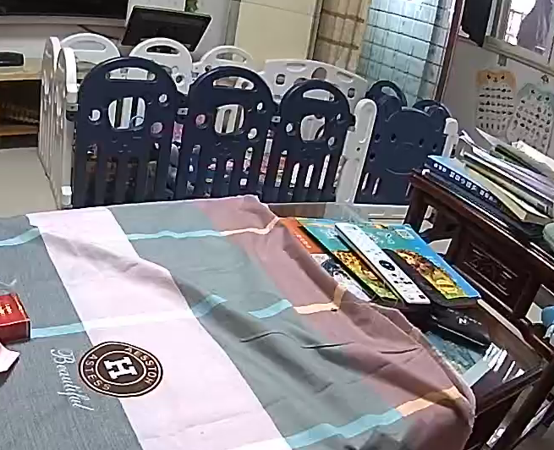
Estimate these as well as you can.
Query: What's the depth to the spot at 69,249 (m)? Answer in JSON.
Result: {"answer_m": 0.65}
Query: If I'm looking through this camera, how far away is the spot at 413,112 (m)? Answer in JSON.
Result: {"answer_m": 2.33}
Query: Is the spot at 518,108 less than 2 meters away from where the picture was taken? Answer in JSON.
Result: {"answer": false}
